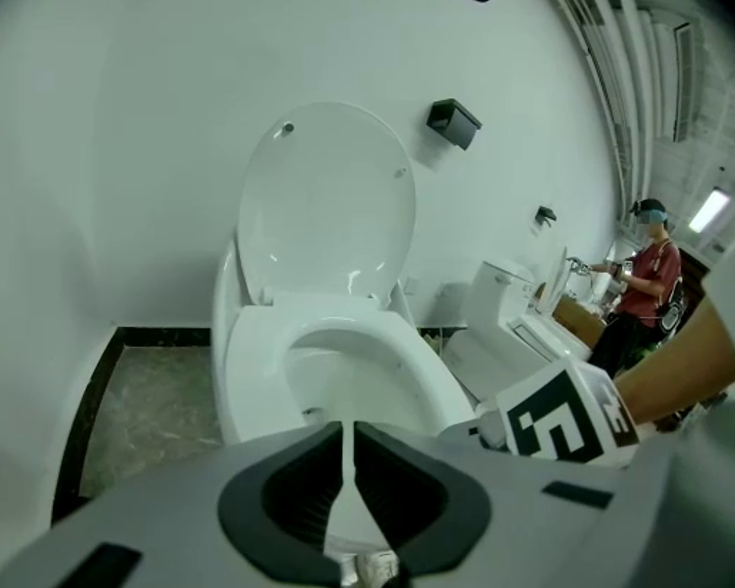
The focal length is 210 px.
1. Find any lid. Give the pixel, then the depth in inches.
column 330, row 204, 16.3 in
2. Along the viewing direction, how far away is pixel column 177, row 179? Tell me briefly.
18.0 in.
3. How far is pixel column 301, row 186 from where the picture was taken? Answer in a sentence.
That's 14.7 in.
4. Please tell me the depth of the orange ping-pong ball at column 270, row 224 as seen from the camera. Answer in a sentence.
I can't find the orange ping-pong ball in this picture.
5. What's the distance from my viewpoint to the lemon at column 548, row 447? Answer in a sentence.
I can't see the lemon here.
